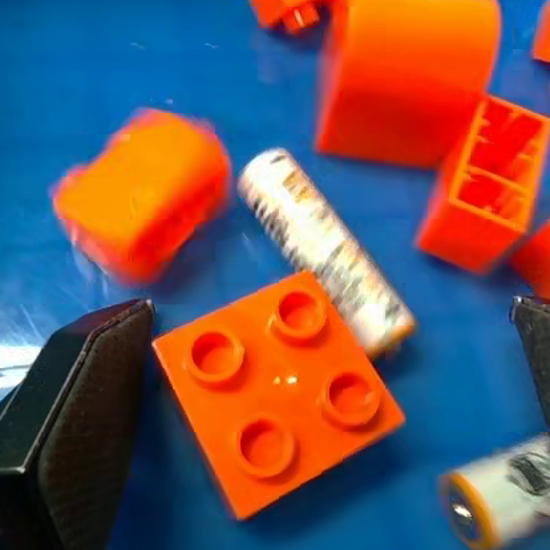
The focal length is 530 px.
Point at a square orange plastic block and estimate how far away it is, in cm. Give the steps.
Position in the image: (276, 389)
Edges: (236, 302), (321, 472)
Apparent span = sqrt((321 - 236)^2 + (472 - 302)^2) = 190 px
Real span ≈ 3.2 cm
Distance from the camera = focal length * real span / apparent span = 530 * 3.2 / 190 = 8.9 cm
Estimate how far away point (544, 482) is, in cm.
8.9
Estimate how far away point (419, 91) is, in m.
0.111
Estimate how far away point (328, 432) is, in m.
0.084
